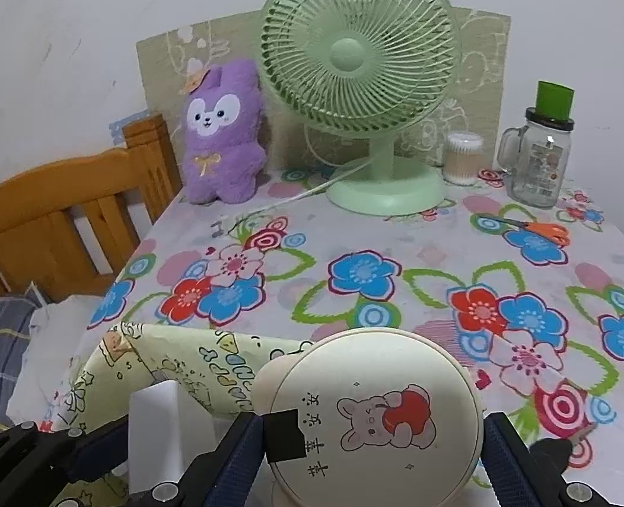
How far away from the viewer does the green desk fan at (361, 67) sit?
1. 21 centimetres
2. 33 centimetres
2
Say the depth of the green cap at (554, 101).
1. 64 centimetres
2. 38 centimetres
2
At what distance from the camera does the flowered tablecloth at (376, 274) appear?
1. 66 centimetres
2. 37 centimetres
2
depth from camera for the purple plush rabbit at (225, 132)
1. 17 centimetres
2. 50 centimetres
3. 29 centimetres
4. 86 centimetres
2
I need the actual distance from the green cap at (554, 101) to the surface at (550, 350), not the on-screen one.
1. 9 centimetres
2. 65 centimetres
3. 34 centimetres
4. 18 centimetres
3
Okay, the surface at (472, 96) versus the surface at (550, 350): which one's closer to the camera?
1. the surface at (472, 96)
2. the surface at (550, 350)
2
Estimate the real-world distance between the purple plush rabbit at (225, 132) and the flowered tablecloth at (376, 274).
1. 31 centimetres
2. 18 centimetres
1
